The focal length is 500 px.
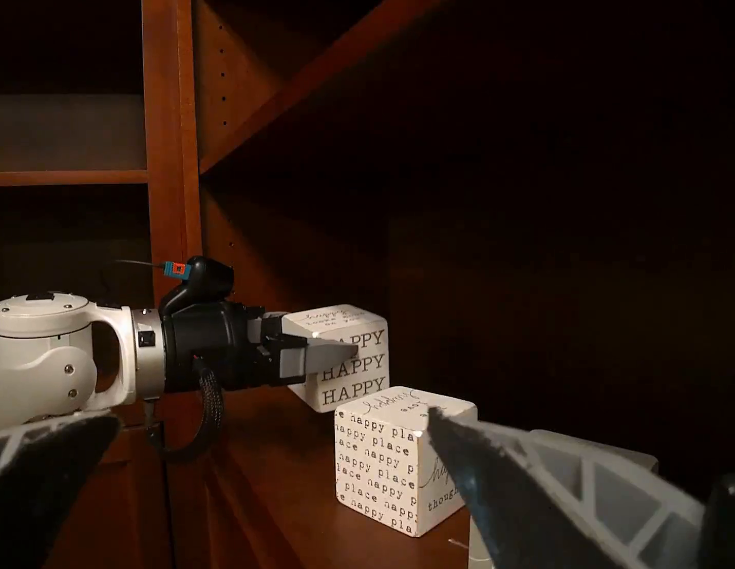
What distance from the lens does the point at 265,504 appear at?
1.200 ft

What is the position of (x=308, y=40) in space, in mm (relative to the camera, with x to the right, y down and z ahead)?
(-75, -341, 678)

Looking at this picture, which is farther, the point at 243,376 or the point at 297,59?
the point at 297,59

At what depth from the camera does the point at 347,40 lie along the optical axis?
0.24 m

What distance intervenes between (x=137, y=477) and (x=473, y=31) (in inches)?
25.78

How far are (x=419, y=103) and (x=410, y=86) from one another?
0.04 meters

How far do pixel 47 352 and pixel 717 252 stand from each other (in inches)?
19.39

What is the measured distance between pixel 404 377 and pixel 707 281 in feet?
1.44

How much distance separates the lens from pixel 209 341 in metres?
0.39

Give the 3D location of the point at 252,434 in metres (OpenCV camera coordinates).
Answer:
(-0.116, 0.158, 0.511)

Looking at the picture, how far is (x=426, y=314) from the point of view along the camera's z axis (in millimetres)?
687

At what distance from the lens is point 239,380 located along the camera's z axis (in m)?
0.39

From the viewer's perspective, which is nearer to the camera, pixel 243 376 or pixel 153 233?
pixel 243 376

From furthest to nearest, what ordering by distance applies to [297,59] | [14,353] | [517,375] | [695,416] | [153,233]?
[297,59], [153,233], [517,375], [695,416], [14,353]

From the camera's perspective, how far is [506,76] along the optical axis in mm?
280

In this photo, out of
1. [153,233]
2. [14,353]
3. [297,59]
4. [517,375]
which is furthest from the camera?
[297,59]

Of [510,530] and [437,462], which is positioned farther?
[437,462]

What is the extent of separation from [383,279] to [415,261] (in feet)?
0.25

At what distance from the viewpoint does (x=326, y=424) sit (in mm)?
542

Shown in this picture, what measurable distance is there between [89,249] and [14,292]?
0.486 feet

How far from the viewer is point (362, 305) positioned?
74.8cm

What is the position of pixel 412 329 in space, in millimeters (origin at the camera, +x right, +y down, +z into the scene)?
(65, 62, 718)

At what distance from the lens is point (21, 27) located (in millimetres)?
616
